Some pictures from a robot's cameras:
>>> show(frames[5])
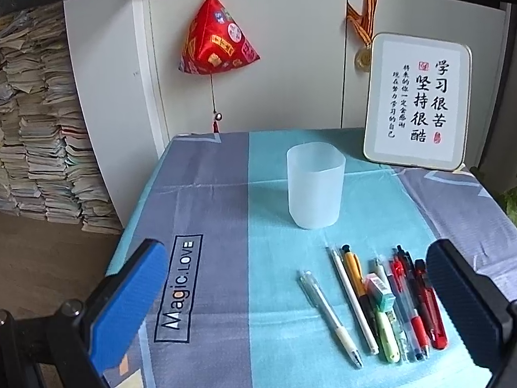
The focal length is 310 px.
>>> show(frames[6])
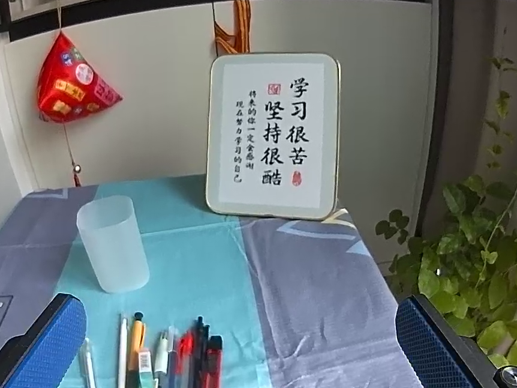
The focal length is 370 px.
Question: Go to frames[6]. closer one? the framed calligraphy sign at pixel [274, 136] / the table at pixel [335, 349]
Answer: table

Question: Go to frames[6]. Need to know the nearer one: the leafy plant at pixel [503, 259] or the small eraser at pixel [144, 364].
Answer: small eraser

